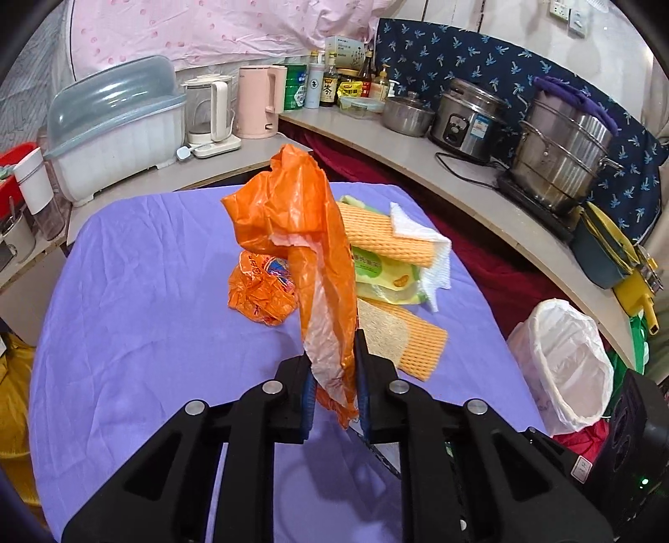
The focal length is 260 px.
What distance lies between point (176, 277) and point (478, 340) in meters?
0.405

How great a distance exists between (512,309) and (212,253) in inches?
26.19

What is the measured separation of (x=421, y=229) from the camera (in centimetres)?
28.0

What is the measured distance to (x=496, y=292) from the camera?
558mm

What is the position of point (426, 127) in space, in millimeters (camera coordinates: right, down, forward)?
(314, -500, 753)

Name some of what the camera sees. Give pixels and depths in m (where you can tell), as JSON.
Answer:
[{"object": "orange foam net", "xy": [387, 236]}, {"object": "yellow-green packet", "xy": [383, 274], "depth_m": 0.293}, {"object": "white paper towel", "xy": [438, 265], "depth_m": 0.288}, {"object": "white-lined bin", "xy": [565, 364]}, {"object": "orange plastic bag", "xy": [310, 251]}, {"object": "worktop", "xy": [138, 293], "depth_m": 0.254}]

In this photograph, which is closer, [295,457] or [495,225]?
[295,457]

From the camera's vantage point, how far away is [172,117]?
44.1cm

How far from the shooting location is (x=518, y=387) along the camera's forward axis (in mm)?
257

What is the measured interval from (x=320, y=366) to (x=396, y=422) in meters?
0.040

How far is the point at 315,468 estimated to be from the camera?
6.90 inches

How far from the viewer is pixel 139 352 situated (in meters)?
0.207

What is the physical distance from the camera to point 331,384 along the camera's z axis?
10.1 cm

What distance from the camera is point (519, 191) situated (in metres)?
0.539

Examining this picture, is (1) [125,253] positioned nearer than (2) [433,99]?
Yes

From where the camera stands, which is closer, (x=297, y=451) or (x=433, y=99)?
(x=297, y=451)

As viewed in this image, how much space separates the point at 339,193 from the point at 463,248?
0.345 metres

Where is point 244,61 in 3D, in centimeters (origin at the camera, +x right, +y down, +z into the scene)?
(-31.9, -73.3, 63.2)
